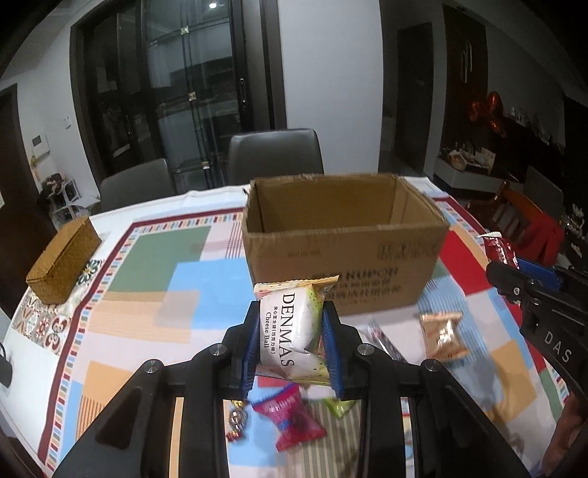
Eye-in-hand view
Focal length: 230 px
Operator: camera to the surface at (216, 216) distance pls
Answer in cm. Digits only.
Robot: 54.4
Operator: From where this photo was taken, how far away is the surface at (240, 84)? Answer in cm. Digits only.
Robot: 106.7
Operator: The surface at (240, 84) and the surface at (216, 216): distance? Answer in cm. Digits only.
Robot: 105.2
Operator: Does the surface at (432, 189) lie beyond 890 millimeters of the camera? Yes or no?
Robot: no
